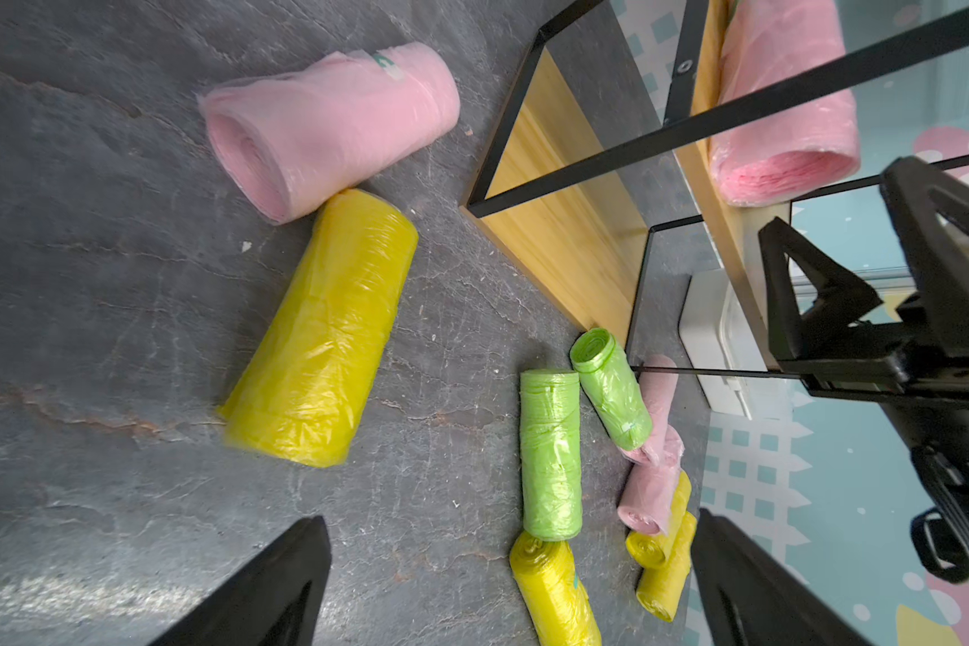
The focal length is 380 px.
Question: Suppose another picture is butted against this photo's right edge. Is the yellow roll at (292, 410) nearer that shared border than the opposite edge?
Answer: no

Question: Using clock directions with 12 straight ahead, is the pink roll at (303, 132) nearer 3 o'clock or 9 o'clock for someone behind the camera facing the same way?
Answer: 9 o'clock

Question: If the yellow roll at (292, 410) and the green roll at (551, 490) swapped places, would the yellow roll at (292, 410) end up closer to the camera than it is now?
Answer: no

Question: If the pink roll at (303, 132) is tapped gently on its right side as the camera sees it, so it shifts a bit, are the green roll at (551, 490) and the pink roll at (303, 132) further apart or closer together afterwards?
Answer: further apart

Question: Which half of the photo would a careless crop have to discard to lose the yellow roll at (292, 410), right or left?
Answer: left

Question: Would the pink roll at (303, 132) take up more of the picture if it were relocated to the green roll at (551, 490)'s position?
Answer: no

